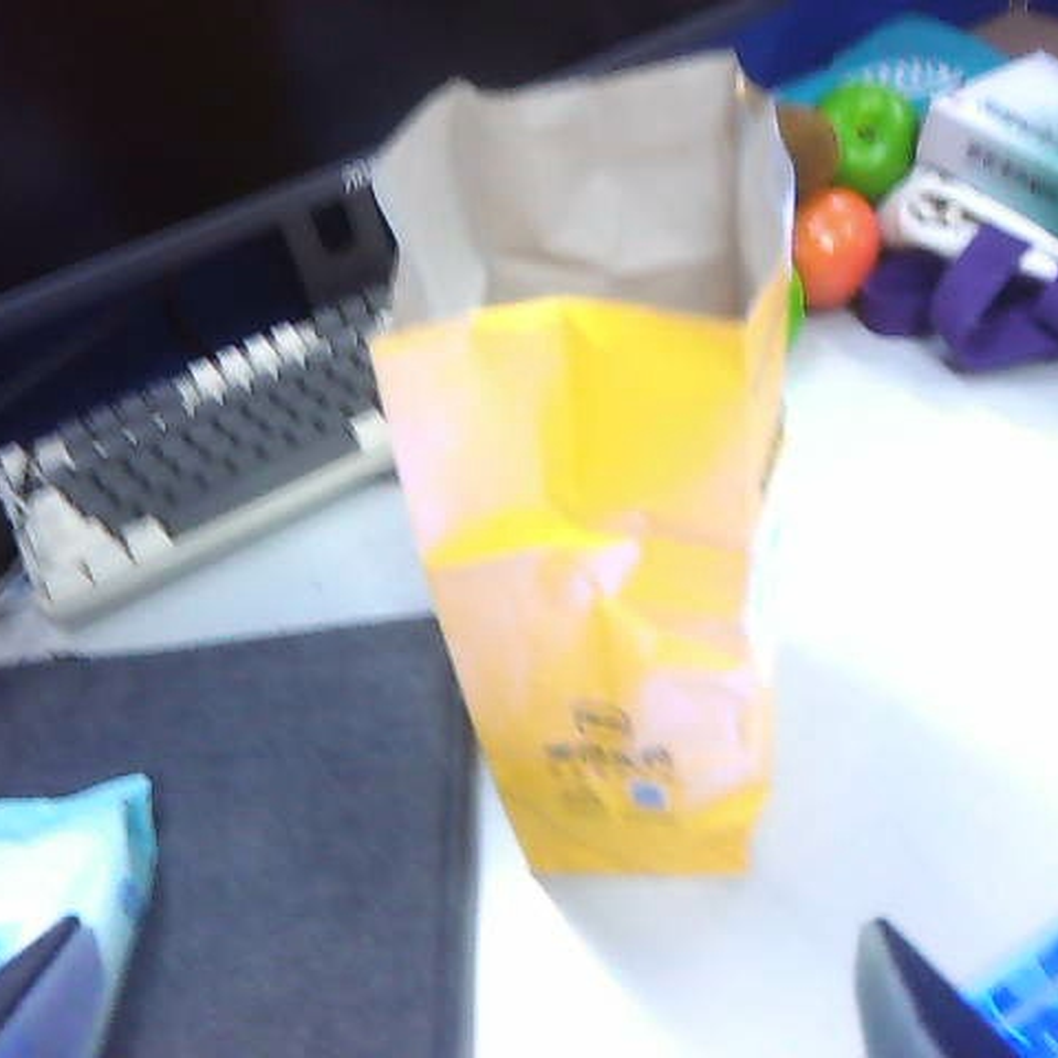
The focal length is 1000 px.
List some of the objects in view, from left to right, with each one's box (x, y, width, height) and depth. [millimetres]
1. yellow paper bag: [375, 57, 416, 816]; 247 mm
2. brown kiwi: [776, 104, 64, 97]; 625 mm
3. light blue plastic packet: [776, 13, 231, 102]; 802 mm
4. red tomato: [794, 187, 85, 124]; 639 mm
5. green apple: [820, 82, 99, 119]; 659 mm

